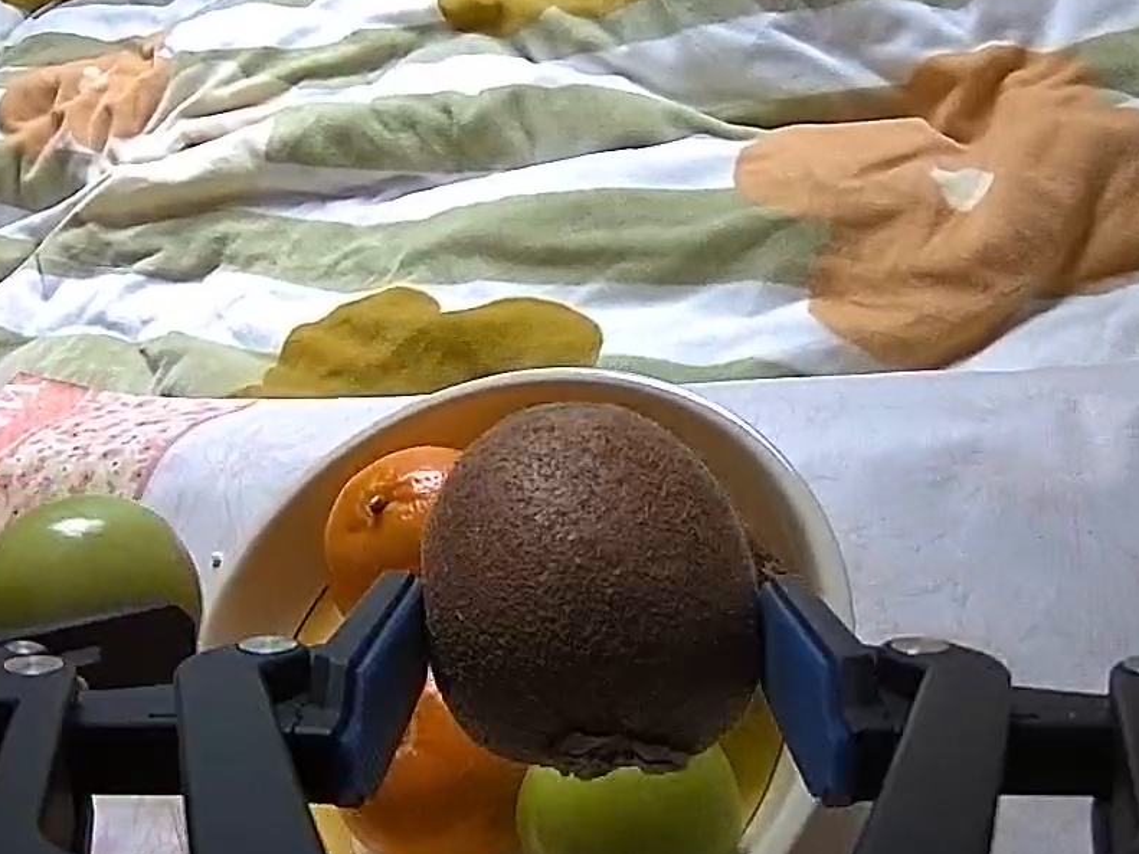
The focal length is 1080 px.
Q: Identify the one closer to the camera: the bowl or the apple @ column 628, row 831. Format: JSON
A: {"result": "apple"}
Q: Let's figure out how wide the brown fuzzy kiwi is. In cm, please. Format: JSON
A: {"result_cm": 4.2}
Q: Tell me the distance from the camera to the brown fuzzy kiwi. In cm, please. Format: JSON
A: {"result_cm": 12.7}
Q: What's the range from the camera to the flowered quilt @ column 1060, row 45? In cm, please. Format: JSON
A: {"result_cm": 64.5}
